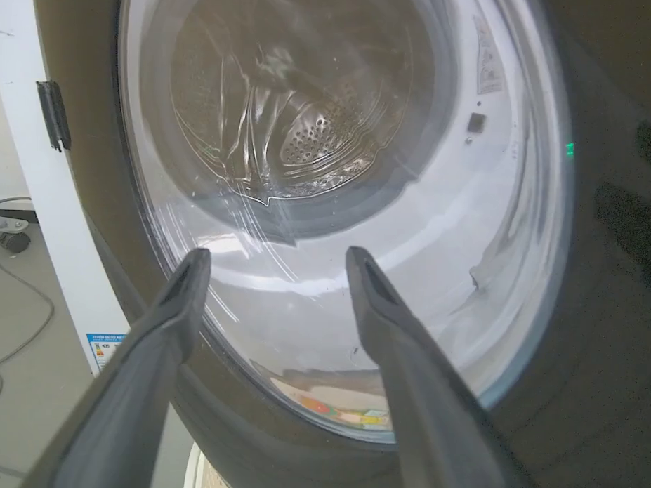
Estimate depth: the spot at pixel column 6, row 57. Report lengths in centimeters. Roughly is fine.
Looks like 27 centimeters.
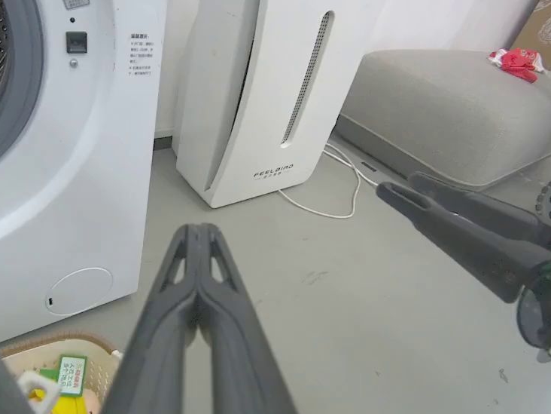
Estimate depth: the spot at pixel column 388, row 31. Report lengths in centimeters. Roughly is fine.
Looks like 141 centimeters.
